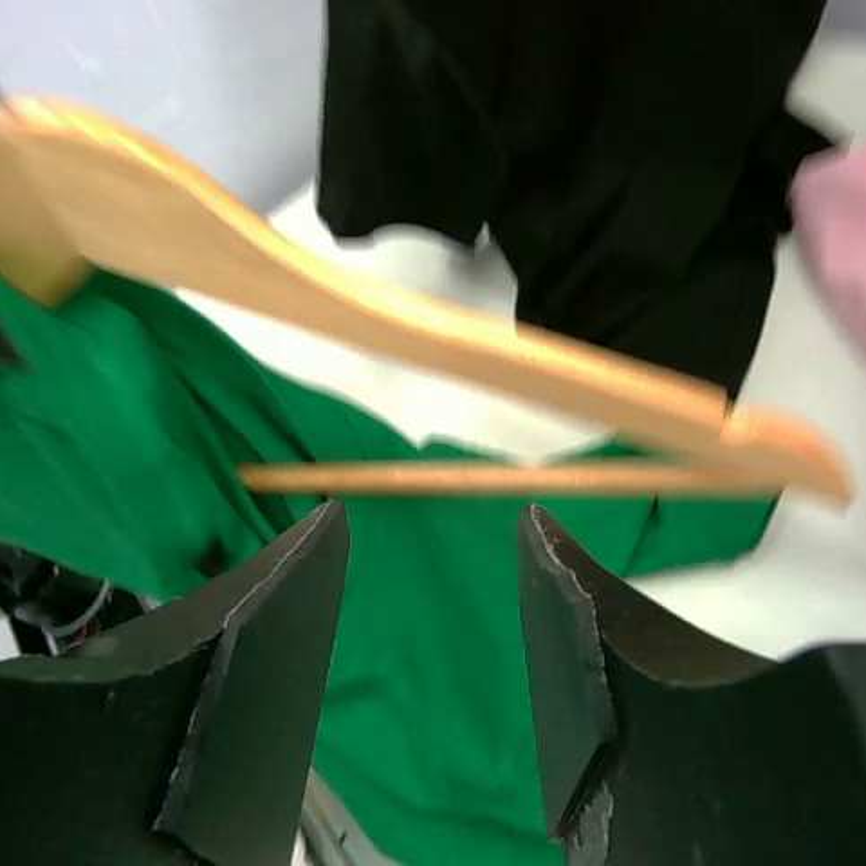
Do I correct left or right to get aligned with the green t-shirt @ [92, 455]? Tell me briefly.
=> Looks like left.
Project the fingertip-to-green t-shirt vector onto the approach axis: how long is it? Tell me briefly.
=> 6.4 cm forward.
